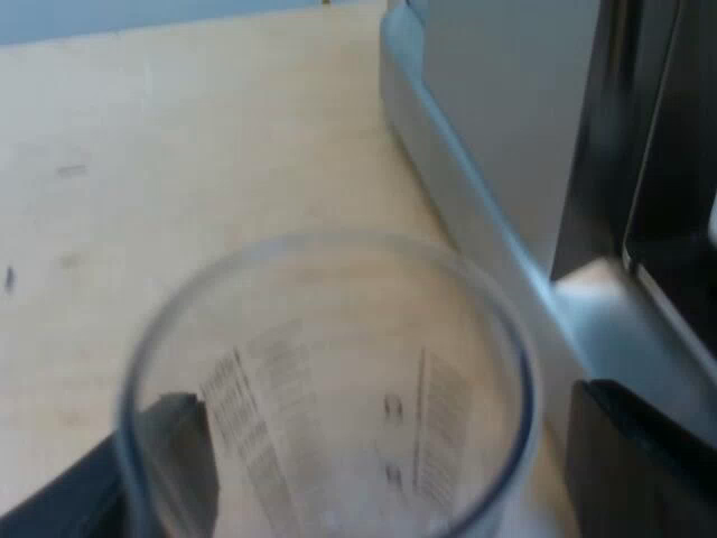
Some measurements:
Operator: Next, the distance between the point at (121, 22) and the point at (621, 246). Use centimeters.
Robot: About 37.2 cm.
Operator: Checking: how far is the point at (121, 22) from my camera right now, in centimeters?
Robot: I'd estimate 43.4 cm.
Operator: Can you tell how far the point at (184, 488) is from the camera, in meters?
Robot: The depth is 0.106 m.
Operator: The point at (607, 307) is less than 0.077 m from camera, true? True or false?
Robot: False.
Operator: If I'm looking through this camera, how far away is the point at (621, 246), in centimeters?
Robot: It's 18.1 cm away.
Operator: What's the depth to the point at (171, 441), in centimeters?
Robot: Around 10.2 cm.
